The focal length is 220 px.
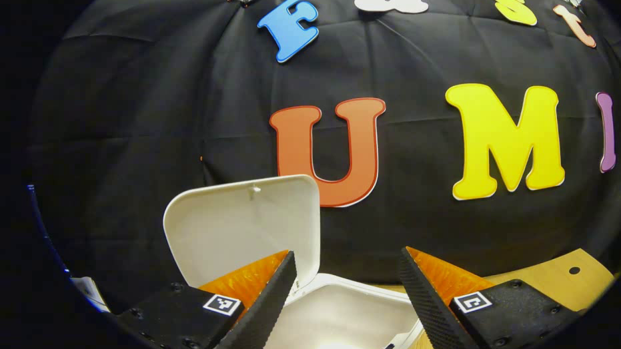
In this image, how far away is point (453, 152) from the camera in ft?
1.231

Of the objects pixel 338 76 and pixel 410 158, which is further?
pixel 338 76

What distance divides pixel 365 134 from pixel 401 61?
0.233 m

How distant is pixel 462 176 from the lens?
14.57 inches

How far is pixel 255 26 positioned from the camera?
1.931 feet

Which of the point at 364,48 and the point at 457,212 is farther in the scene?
the point at 364,48

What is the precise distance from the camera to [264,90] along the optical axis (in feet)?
1.859

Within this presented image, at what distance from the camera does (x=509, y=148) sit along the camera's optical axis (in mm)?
311

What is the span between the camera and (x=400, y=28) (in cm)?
40.4

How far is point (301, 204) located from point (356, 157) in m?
0.269

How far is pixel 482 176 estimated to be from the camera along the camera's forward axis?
348 millimetres

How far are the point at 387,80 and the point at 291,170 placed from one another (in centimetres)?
34.4

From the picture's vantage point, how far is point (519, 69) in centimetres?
27.0

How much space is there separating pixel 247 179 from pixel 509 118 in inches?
26.80

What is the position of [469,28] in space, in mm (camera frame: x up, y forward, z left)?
(452, 316, -402)

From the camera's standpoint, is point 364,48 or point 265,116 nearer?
point 364,48

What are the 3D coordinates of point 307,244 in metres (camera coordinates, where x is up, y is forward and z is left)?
(-0.101, 0.258, 0.006)

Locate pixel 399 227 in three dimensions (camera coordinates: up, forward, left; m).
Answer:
(-0.140, 0.438, -0.195)

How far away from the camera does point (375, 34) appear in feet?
1.430

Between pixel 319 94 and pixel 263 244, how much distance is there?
438 mm

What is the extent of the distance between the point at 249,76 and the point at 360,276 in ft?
2.398
